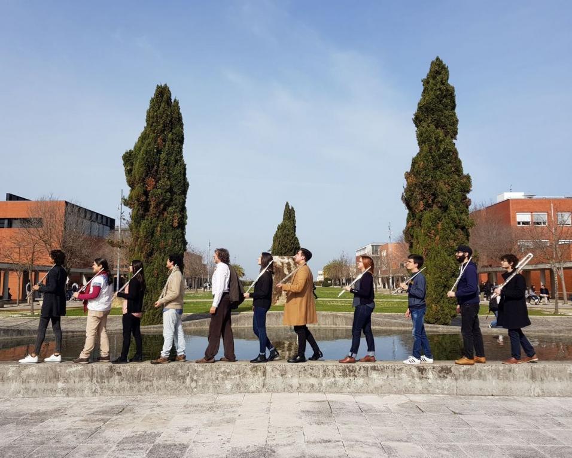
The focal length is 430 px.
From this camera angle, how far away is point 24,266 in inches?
1222

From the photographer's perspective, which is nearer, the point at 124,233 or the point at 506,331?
the point at 506,331

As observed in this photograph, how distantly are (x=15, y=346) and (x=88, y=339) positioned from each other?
23.8 ft

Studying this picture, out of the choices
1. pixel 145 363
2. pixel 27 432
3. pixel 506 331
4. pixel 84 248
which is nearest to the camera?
pixel 27 432

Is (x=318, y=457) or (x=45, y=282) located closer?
(x=318, y=457)

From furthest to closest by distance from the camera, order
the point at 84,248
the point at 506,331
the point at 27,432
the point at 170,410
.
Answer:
the point at 84,248 → the point at 506,331 → the point at 170,410 → the point at 27,432

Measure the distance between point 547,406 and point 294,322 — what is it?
11.8 ft

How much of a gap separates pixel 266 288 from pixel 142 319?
12.0 metres

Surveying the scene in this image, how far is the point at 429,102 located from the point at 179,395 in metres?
16.0

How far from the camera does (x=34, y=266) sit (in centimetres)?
3556

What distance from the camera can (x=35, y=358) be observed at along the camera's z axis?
6812 mm

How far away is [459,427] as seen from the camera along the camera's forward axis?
4.71m

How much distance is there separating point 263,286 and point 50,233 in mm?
30852

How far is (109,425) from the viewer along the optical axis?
488cm

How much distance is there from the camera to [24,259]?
1501 inches

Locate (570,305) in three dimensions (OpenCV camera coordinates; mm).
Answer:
(20198, 5437, 30312)

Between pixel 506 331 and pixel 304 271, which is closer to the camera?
pixel 304 271

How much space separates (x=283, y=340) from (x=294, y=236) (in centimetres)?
2300

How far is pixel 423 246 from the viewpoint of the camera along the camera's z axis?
678 inches

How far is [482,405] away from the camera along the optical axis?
18.5 ft

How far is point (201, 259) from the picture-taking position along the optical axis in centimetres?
7706

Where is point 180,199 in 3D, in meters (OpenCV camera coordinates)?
(-4.70, -1.30, 19.00)

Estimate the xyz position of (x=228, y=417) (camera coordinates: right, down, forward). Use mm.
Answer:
(-691, 2255, 5109)
